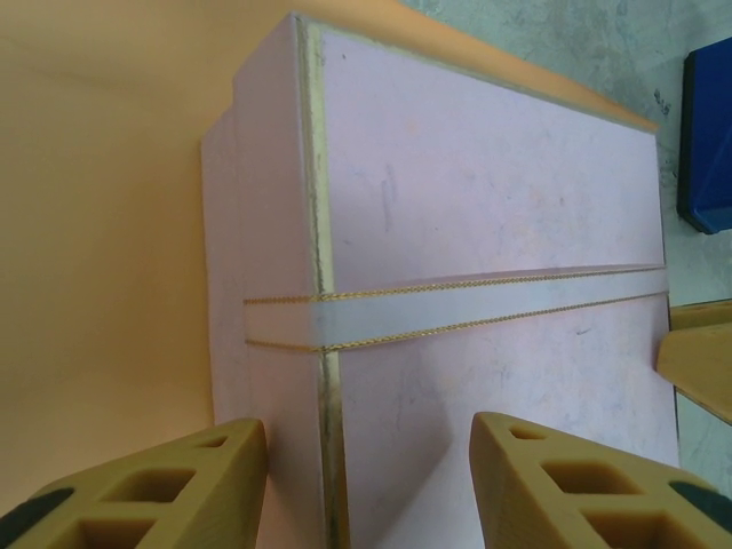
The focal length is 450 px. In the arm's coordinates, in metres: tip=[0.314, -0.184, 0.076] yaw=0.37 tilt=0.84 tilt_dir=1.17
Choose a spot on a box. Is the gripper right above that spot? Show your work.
Box: at (480, 217)
Going straight down, the gripper lands at: (365, 434)
Gap right in the picture ~ 0.024 m
Gap up in the picture ~ 0.048 m
Picture right, in the arm's axes = (cos(yaw), sin(yaw)) = (cos(0.37), sin(0.37)) = (0.932, 0.362)
Picture up, in the arm's axes = (-sin(yaw), cos(yaw)) = (-0.362, 0.932)
Move = gap right * picture right + gap up * picture up = 0.024 * (0.932, 0.362) + 0.048 * (-0.362, 0.932) = (0.005, 0.053) m
Goal = tip + move = (0.314, -0.184) + (0.005, 0.053) = (0.319, -0.131) m
Distance to move = sqrt(0.005**2 + 0.053**2) = 0.053 m
Lined up (within 0.02 m)? 0.053 >= 0.02, so no
